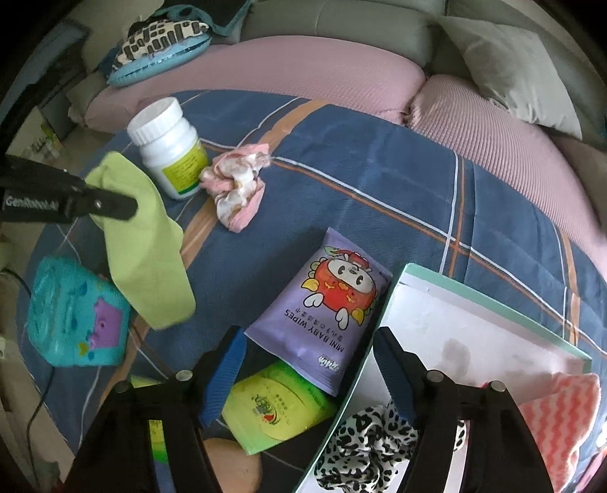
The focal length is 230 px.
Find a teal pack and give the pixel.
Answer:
(76, 315)

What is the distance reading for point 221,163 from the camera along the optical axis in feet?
0.544

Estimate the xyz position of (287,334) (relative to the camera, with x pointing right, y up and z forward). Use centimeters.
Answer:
(-1.1, -3.6, 12.2)

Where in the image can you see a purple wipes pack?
(326,303)

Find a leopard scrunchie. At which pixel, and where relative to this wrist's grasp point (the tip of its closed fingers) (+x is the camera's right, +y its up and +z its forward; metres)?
[364,448], offset (0.031, -0.064, -0.031)

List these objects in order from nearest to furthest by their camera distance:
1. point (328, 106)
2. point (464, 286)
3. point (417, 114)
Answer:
point (464, 286) < point (328, 106) < point (417, 114)

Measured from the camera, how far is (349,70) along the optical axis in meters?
0.341

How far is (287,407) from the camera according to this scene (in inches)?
4.53

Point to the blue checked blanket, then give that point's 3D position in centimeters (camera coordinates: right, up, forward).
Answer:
(379, 228), at (5.9, 3.2, 18.3)

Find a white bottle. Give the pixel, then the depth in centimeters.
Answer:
[171,148], 15.2 centimeters

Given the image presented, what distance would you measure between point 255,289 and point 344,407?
101 mm

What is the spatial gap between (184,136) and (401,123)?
0.328 metres

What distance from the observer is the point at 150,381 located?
123 mm

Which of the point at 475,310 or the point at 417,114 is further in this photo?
the point at 417,114

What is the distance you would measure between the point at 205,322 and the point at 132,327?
0.076 meters

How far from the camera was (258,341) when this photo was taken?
0.391 feet

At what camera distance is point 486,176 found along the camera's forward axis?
21.3 cm

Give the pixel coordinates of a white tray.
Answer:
[474, 326]

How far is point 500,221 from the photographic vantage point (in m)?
0.184

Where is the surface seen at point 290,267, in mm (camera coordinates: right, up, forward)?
(-12, 0, 171)

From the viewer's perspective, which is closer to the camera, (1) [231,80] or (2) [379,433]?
(2) [379,433]

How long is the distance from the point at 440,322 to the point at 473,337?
3.5 cm

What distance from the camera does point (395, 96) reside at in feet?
1.085
